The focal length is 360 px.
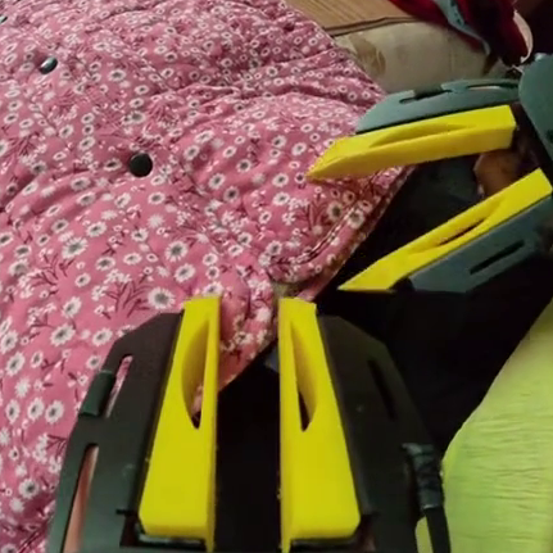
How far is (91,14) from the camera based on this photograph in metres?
0.30

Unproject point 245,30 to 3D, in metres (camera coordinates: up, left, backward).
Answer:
(0.281, 0.029, -0.362)

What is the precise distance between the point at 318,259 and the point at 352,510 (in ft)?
0.62

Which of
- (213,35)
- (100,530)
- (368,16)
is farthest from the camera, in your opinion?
(368,16)

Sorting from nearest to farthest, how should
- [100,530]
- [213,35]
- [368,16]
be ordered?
[100,530] < [213,35] < [368,16]

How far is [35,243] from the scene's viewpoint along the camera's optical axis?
0.644 feet

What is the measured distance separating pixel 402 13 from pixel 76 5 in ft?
1.92

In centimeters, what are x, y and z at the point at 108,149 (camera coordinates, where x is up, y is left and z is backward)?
(10.0, 12.6, -25.1)

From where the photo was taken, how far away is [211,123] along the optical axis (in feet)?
0.96

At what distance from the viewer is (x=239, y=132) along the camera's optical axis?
0.935ft

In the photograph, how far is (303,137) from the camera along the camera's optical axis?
0.948 feet

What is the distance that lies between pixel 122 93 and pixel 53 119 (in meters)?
0.06

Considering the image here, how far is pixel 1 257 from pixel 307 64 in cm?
36.7

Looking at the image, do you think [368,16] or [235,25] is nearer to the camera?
[235,25]

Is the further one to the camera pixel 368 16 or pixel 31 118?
pixel 368 16

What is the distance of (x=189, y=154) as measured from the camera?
0.27m

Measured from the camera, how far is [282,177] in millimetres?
268

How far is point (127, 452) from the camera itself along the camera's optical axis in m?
0.07

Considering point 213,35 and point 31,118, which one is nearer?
point 31,118

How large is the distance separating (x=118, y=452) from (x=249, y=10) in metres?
0.47

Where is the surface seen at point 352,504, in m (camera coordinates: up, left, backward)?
(-0.045, -0.016, -0.062)

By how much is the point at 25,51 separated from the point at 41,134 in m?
0.11

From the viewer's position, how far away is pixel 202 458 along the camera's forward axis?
0.224 ft
